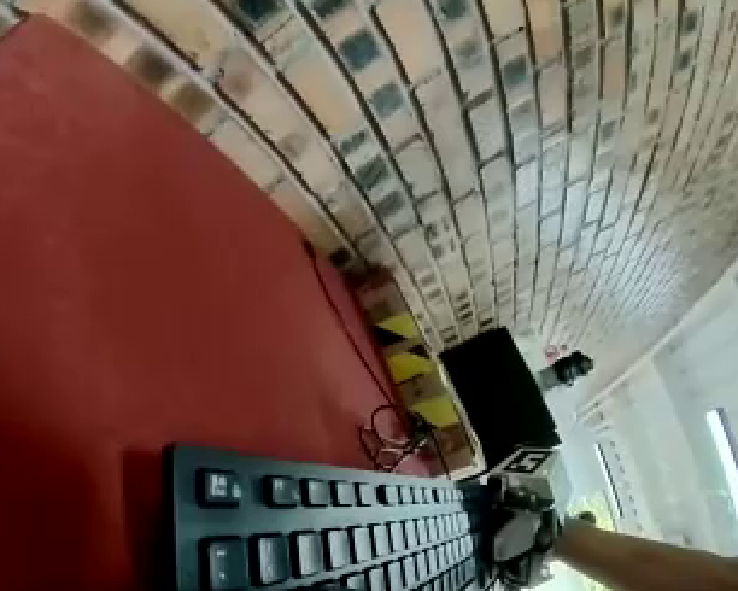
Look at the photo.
closest to cam between the keyboard at column 336, row 541 and the surface at column 297, row 80?
Options: the surface at column 297, row 80 | the keyboard at column 336, row 541
the keyboard at column 336, row 541
closest to cam between the surface at column 329, row 271 and the surface at column 300, row 563?
Options: the surface at column 300, row 563 | the surface at column 329, row 271
the surface at column 300, row 563
closest to cam between the surface at column 249, row 430 and the surface at column 423, row 391?
Options: the surface at column 423, row 391 | the surface at column 249, row 430
the surface at column 249, row 430
